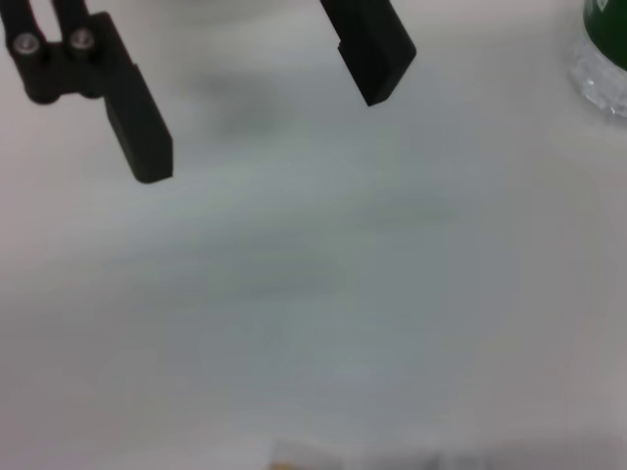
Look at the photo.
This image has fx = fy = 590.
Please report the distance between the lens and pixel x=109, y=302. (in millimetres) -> 217 millimeters
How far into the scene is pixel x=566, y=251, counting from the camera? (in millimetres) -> 220 millimeters
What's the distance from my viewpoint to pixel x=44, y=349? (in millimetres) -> 211 millimeters
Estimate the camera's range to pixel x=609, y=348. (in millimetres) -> 205 millimeters
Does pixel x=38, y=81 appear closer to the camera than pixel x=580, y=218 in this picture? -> Yes
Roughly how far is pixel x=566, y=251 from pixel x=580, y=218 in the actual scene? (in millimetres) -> 15 millimeters
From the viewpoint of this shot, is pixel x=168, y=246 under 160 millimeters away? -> No
